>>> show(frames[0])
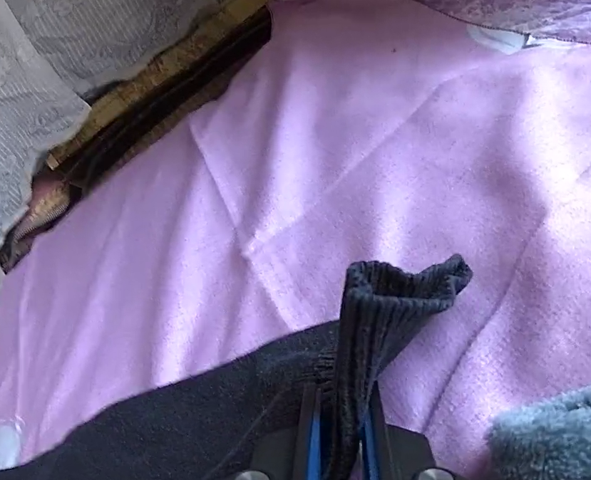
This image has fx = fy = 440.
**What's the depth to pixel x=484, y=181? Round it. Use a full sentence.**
In camera coordinates, pixel x=484, y=181 has a depth of 7 inches.

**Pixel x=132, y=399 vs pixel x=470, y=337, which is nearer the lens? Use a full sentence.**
For pixel x=132, y=399 versus pixel x=470, y=337, closer to the camera is pixel x=470, y=337.

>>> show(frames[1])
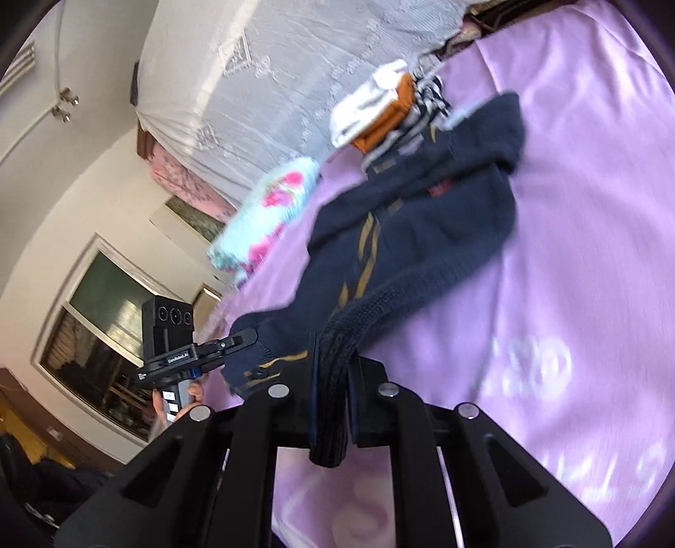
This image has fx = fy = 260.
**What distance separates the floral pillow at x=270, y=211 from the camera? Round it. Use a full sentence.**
The depth of the floral pillow at x=270, y=211 is 29 inches.

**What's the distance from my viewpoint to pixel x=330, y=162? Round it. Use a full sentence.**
Pixel x=330, y=162 lies at roughly 30 inches from the camera.

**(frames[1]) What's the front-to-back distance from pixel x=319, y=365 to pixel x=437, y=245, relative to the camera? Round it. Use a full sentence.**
Measured from the camera, pixel x=437, y=245 sits behind pixel x=319, y=365 by 4 inches.

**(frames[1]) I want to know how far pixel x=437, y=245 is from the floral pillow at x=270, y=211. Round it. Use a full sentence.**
A string stretched from pixel x=437, y=245 to the floral pillow at x=270, y=211 would measure 24 inches.

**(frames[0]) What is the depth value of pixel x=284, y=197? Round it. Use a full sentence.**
Along the camera's viewing axis, pixel x=284, y=197 is 10 inches out.

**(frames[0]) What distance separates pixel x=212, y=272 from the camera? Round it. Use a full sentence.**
Looking through the camera, pixel x=212, y=272 is about 10 inches away.

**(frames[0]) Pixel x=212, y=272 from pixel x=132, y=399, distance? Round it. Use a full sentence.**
The Euclidean distance from pixel x=212, y=272 to pixel x=132, y=399 measures 3 inches.

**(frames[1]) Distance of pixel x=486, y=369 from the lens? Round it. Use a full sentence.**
The distance between the camera and pixel x=486, y=369 comes out to 5 inches.

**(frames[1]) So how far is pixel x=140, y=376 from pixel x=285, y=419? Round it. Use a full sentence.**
The real-world distance between pixel x=140, y=376 and pixel x=285, y=419 is approximately 12 inches.

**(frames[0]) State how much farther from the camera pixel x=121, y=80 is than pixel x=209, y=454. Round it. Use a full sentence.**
Pixel x=121, y=80 sits deeper in the scene than pixel x=209, y=454, by 16 inches.

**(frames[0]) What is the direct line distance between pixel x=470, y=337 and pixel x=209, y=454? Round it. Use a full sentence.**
Measured point to point, pixel x=470, y=337 and pixel x=209, y=454 are 4 inches apart.

